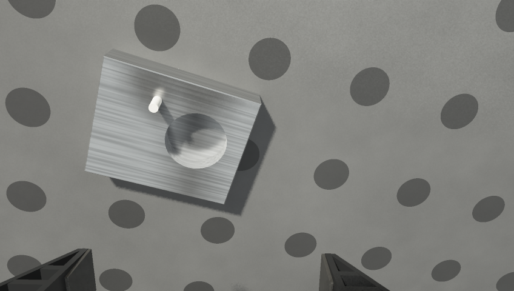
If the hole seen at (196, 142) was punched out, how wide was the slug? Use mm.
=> About 32mm
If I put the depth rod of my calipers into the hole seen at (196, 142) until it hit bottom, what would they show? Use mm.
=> About 10mm
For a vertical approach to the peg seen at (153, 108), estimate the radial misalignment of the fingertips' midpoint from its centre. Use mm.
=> About 44mm
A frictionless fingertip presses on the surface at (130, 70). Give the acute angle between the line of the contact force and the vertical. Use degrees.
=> About 0 deg
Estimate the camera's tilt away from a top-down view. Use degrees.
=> About 27 deg
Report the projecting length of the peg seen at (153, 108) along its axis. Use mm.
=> About 10mm
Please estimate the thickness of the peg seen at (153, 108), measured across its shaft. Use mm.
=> About 4mm
